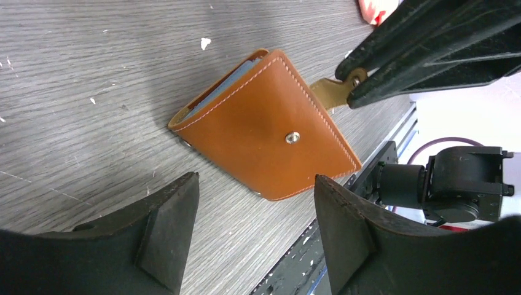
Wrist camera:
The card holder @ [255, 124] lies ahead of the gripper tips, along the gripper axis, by 1.0 in.
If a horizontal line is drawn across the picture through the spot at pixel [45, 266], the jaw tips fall above it.
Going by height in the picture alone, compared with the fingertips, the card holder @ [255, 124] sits higher.
